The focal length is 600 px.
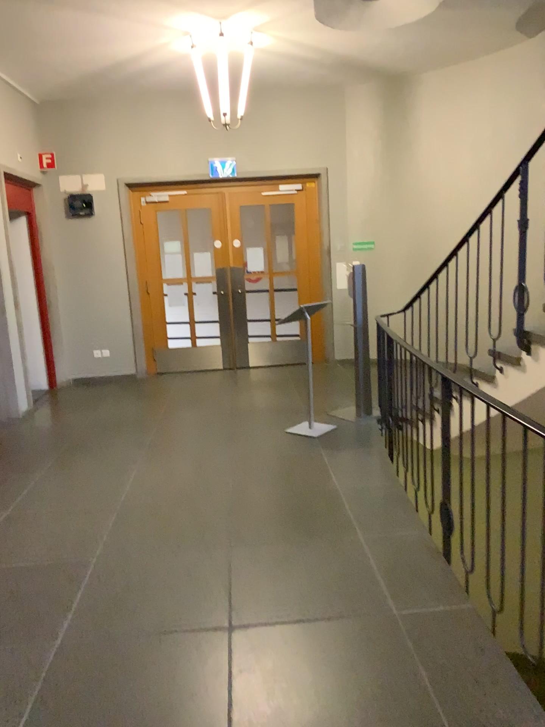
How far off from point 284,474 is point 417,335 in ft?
5.32

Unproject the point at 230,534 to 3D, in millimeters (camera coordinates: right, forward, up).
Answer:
(-225, 3281, -970)

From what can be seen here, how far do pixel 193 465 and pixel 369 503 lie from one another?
1385mm

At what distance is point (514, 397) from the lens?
3.53 m

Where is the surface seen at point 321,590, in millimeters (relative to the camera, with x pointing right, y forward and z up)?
(221, 2695, -1051)

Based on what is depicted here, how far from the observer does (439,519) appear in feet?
9.76

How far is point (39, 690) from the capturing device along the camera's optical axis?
2.15 m

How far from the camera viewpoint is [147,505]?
3709 millimetres

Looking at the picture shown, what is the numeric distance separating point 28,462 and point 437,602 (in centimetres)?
328

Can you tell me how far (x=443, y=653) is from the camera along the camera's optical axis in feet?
7.31

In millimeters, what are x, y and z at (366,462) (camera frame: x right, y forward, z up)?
(673, 4277, -762)

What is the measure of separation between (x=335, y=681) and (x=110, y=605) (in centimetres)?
109

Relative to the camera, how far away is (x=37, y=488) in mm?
4102

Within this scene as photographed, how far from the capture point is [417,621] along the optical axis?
2424 mm

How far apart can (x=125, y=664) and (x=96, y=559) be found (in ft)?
2.95

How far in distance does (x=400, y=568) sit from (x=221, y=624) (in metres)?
0.89

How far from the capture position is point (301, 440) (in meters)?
4.84

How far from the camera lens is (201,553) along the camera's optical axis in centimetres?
308
